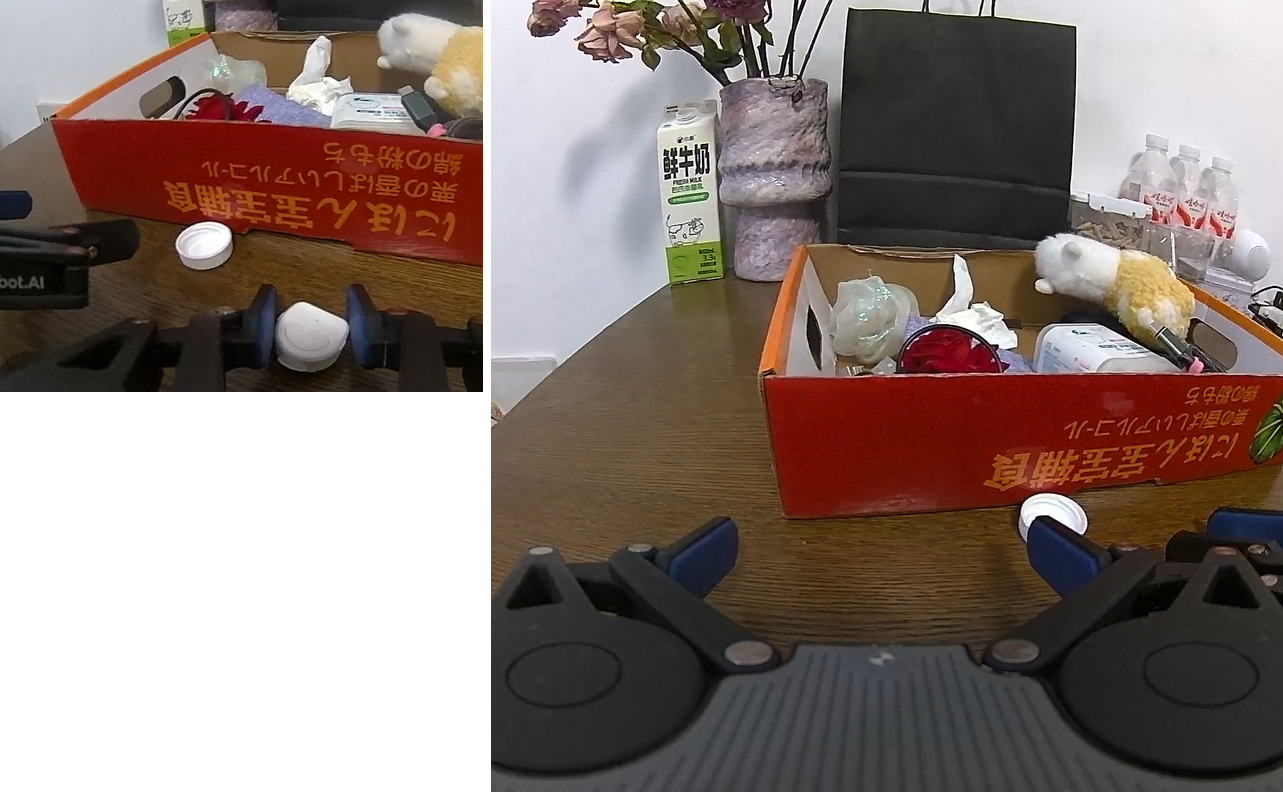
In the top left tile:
The white eraser at (311, 338) appears at a camera distance of 11.5 cm.
The spot at (334, 117) appears at a camera distance of 24.0 cm.
The red box at (342, 199) appears at a camera distance of 17.9 cm.
The spot at (67, 30) appears at a camera distance of 93.8 cm.
